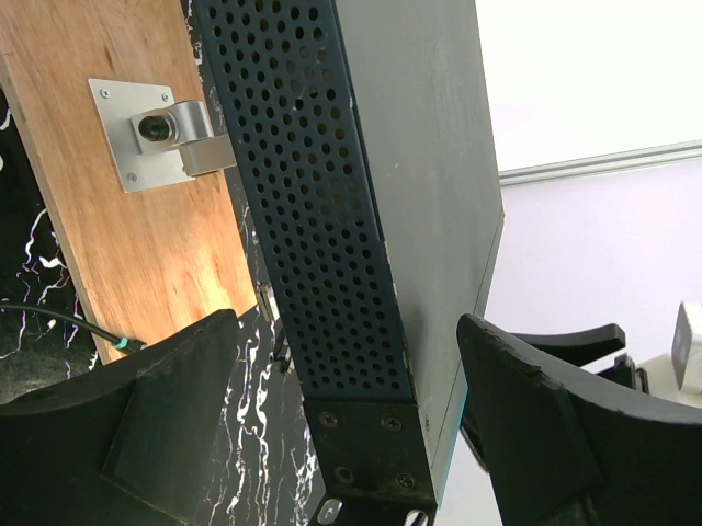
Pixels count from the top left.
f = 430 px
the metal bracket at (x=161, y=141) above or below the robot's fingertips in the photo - above
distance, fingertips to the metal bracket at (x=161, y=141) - 33.0 cm
